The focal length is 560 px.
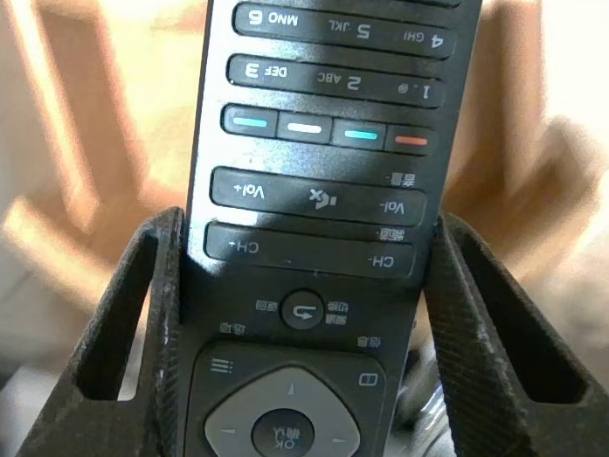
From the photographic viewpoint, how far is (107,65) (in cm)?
36.8

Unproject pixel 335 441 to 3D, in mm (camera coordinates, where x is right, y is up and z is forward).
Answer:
(5, -38, 100)

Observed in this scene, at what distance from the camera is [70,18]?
1.098 ft

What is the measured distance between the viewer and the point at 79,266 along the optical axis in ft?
1.09

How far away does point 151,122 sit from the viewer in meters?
0.39

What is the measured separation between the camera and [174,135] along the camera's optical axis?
1.294 ft

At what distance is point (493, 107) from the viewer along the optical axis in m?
0.32

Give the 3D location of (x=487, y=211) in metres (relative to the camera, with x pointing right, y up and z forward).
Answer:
(0.099, 0.009, 0.325)

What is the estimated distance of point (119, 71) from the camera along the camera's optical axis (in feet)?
1.24

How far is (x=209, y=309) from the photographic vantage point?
0.327 ft

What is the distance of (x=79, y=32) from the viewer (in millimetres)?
343
